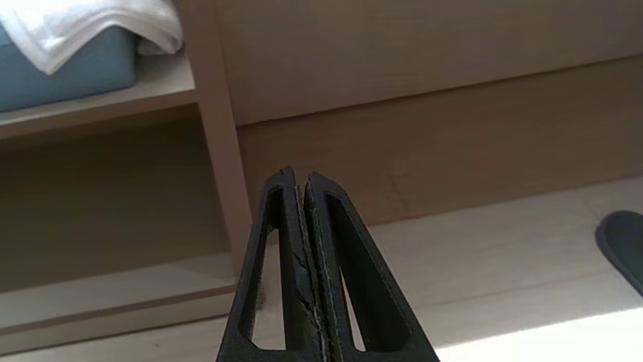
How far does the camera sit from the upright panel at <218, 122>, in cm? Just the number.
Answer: 63.0
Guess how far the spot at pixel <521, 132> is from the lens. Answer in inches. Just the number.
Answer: 46.6
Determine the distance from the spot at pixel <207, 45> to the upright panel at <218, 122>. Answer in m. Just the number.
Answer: 0.098
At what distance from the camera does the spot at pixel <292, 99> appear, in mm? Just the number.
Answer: 1240
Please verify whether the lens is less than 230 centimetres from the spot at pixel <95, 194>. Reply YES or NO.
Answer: YES.
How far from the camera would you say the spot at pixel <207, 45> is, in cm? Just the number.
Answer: 56.7
